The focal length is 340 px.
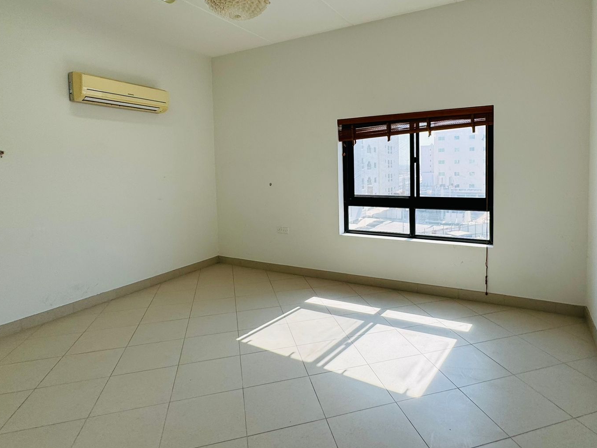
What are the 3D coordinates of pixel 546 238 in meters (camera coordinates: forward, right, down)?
(3.05, 2.38, 0.13)

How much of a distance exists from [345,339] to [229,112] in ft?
12.0

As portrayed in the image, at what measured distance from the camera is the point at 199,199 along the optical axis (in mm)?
5249

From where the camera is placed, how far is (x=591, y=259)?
107 inches

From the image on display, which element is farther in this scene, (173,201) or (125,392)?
(173,201)

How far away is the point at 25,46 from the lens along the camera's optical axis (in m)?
3.36

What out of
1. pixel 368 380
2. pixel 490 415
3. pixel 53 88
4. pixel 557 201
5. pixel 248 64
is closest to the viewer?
pixel 490 415

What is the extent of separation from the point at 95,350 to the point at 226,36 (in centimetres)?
364

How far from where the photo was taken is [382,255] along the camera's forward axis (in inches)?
161

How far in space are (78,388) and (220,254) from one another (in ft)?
10.0

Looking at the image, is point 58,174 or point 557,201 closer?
point 557,201

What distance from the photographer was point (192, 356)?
2.95m

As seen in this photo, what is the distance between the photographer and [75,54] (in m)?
3.70

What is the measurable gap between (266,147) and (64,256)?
8.41 ft

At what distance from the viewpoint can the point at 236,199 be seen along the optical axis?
17.3ft

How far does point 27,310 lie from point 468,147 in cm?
465

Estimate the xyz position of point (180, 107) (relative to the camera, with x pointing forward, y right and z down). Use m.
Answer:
(4.79, -1.59, -1.65)

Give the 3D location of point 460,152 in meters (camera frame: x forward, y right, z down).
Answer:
(3.46, 1.77, -0.78)

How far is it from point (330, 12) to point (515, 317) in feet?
11.8

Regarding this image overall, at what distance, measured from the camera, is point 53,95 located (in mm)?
3590

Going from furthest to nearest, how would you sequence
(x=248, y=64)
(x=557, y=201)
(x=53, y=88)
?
(x=248, y=64) > (x=53, y=88) > (x=557, y=201)

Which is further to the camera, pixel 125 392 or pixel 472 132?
pixel 472 132

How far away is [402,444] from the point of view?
1.89 meters
